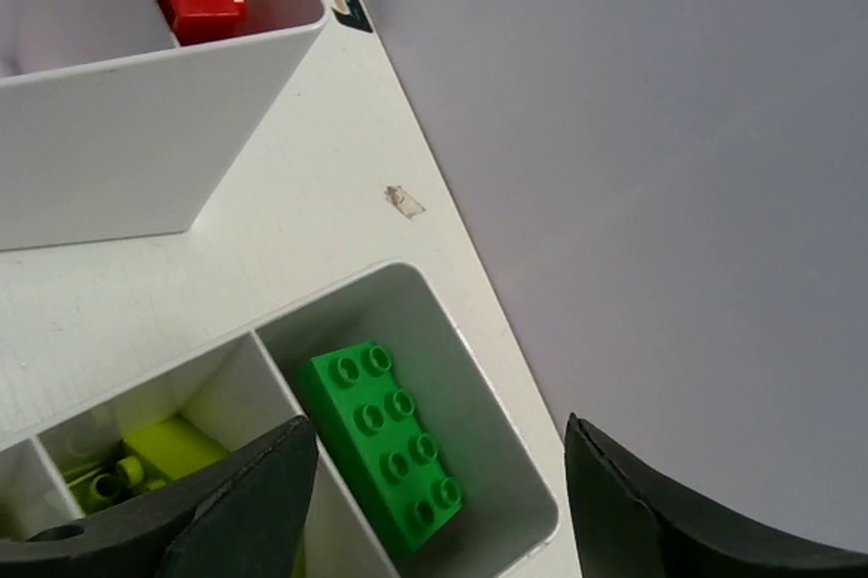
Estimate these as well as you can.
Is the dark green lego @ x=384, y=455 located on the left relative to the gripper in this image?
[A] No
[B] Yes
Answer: [B]
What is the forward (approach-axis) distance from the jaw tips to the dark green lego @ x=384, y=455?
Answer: 0.7 cm
